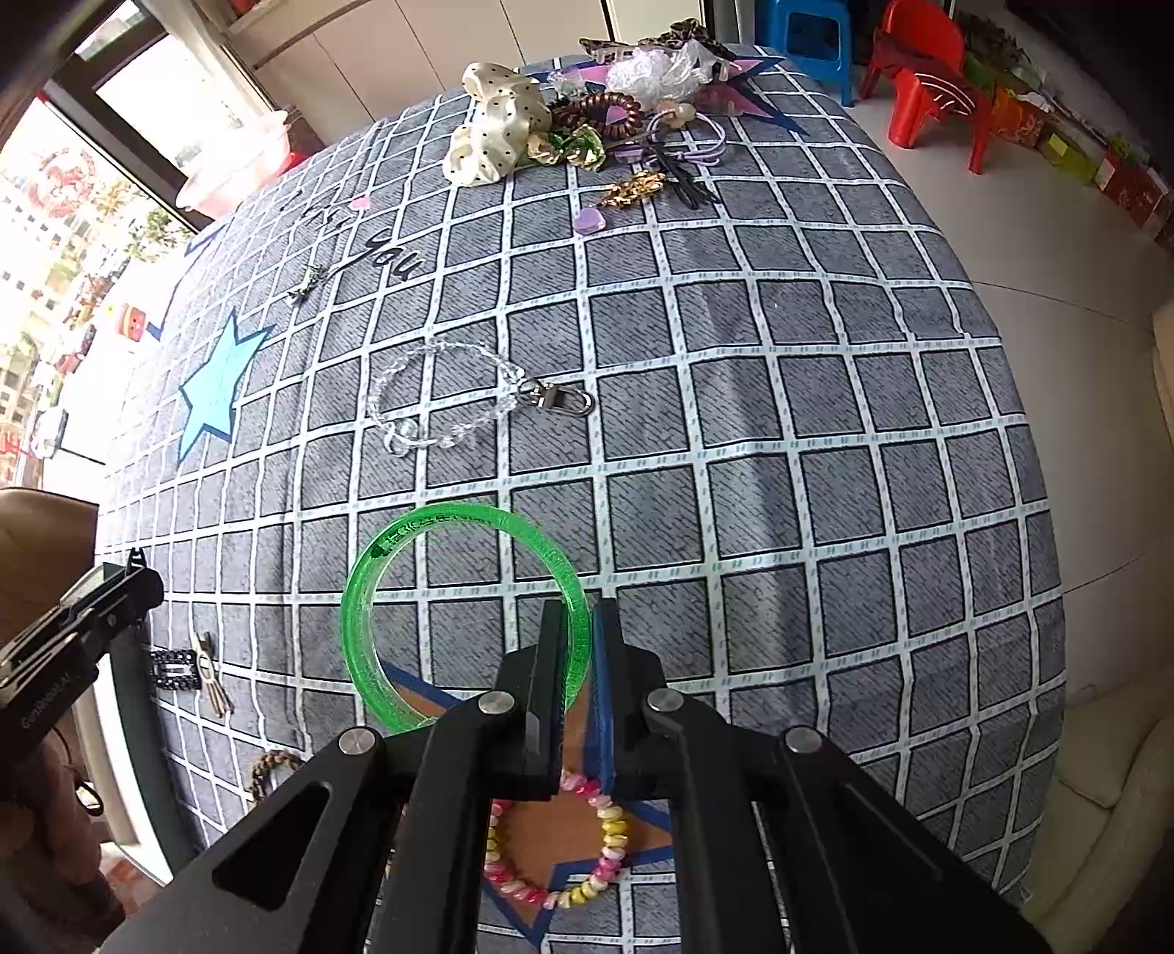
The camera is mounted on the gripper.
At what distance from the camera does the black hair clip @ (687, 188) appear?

About 203 mm

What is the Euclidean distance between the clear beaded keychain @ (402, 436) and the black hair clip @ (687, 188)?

About 204 mm

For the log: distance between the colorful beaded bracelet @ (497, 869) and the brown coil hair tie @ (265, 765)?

About 147 mm

